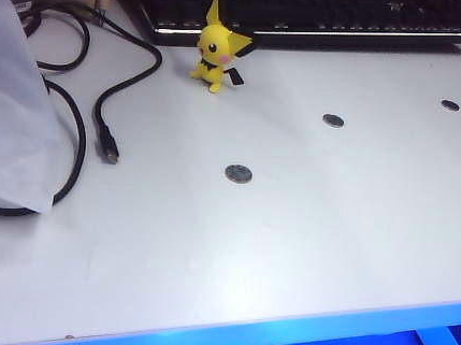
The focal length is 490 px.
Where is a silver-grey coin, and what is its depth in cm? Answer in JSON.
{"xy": [240, 173], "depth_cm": 33.4}
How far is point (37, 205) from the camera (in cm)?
25.2
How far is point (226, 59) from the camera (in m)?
0.395
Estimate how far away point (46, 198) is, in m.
0.262
